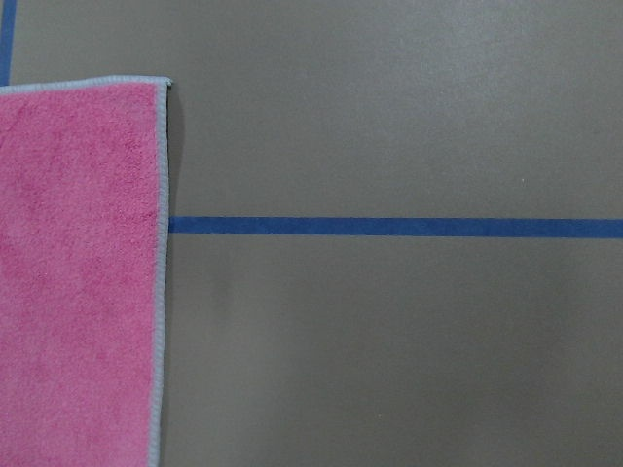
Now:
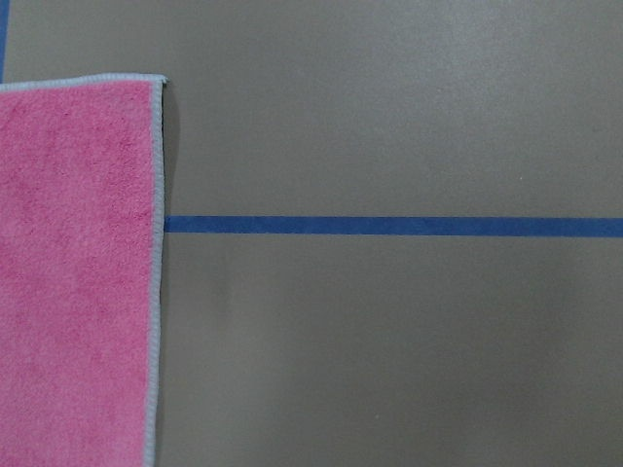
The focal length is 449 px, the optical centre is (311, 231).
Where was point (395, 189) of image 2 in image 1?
[398, 190]
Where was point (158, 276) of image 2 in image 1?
[162, 277]
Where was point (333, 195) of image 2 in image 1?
[336, 196]
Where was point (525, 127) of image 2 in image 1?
[526, 129]
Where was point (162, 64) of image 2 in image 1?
[167, 66]
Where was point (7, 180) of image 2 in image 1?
[13, 181]
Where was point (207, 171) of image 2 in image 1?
[212, 172]
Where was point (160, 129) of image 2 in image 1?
[164, 131]
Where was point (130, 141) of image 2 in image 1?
[136, 143]
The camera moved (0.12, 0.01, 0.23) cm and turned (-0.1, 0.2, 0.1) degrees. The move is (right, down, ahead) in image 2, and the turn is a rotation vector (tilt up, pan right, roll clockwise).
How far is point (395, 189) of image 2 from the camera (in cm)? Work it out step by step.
In image 1: (398, 190)
Lens distortion: small
Without the rotation = (398, 190) rotated by (0.1, -0.2, -0.1) degrees = (396, 189)
Shift in x = 396 - 395 = 1 px, too small to triangulate
Depth by eye ~ 24.9 cm
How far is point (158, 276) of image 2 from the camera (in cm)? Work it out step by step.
In image 1: (162, 277)
Lens distortion: small
Without the rotation = (162, 277) rotated by (0.1, -0.2, -0.1) degrees = (160, 277)
Shift in x = 160 - 158 = 2 px, too small to triangulate
Depth by eye ~ 26.1 cm
